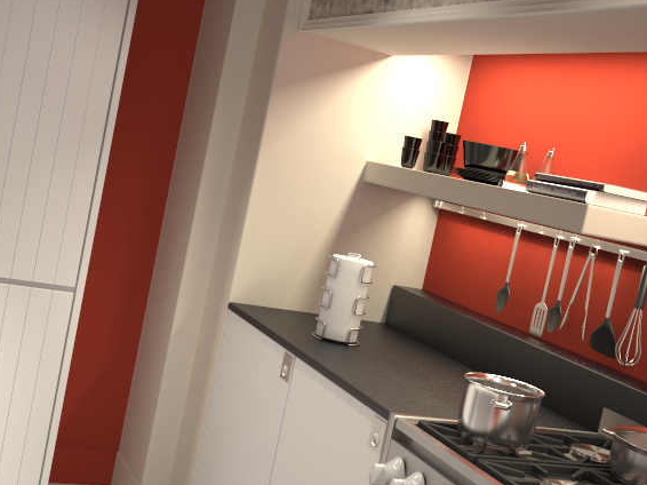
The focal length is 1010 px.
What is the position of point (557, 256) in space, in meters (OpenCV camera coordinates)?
(0.79, 0.05, 3.47)

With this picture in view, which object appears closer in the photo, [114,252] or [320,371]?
[320,371]

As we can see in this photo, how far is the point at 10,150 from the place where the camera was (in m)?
3.44

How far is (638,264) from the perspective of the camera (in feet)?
10.2

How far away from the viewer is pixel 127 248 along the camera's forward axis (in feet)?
14.5

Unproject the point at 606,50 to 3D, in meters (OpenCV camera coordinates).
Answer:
(0.78, -0.53, 2.82)

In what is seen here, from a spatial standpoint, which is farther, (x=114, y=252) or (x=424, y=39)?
(x=114, y=252)

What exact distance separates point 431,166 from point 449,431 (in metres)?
1.42

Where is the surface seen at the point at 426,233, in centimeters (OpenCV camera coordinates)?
(42, -4, 420)

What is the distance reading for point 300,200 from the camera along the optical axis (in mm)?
3943

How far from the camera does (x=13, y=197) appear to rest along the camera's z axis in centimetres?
347

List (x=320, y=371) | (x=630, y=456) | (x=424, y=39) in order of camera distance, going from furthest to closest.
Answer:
(x=424, y=39)
(x=320, y=371)
(x=630, y=456)

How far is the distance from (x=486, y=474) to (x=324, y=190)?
1872mm

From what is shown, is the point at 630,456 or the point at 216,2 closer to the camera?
the point at 630,456

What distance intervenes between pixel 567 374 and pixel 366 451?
0.73 m

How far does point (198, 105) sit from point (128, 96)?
0.32 m

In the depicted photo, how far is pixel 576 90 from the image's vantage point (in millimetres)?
3514

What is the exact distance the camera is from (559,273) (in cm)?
345

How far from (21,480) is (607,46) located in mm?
2488

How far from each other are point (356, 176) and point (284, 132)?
1.17 ft

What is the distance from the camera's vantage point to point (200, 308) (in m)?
4.14

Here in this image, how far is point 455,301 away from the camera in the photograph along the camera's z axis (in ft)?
13.1

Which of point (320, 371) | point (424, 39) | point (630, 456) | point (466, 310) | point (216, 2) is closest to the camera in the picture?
point (630, 456)
